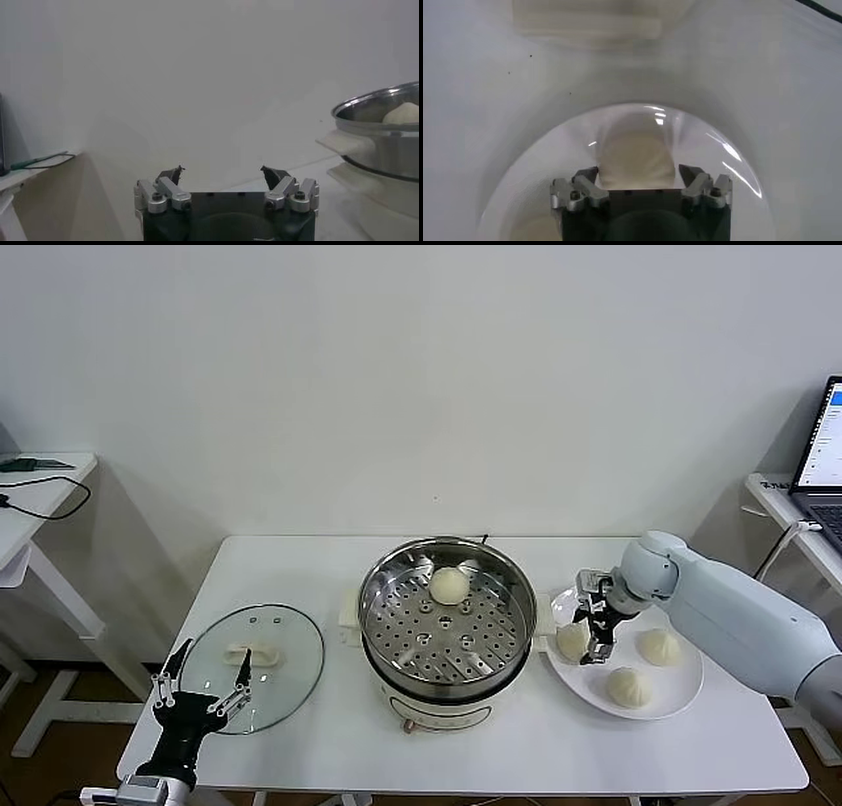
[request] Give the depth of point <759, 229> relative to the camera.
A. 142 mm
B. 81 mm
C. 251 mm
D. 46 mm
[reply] C
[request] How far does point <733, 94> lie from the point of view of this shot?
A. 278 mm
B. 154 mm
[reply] A
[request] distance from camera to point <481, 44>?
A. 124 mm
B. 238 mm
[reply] B
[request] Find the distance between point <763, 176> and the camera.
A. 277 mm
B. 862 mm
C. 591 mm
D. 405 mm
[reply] A
